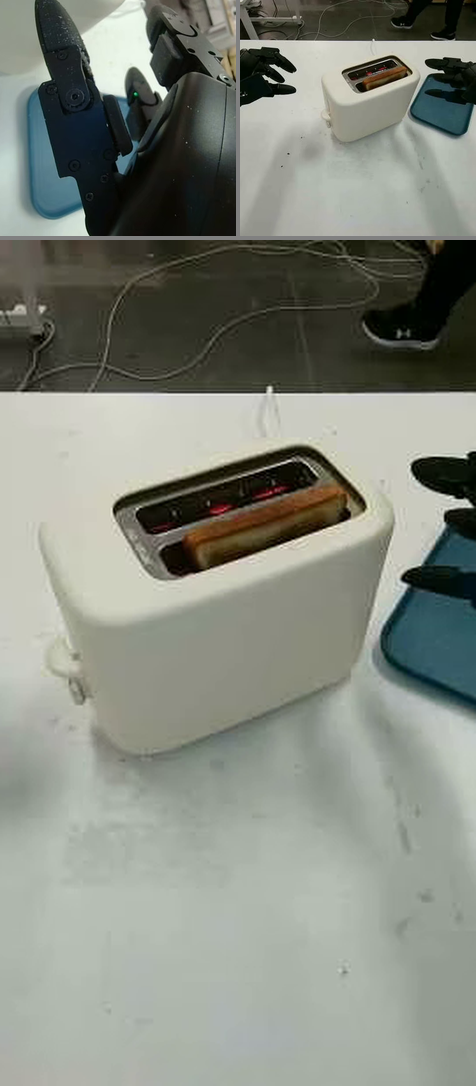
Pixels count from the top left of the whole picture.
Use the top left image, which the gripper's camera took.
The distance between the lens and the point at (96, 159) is 3.0 inches.
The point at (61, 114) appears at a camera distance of 3.0 inches.
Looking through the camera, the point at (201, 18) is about 137.3 inches away.
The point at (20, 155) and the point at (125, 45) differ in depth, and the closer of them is the point at (20, 155).
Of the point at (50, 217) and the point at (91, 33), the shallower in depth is the point at (50, 217).
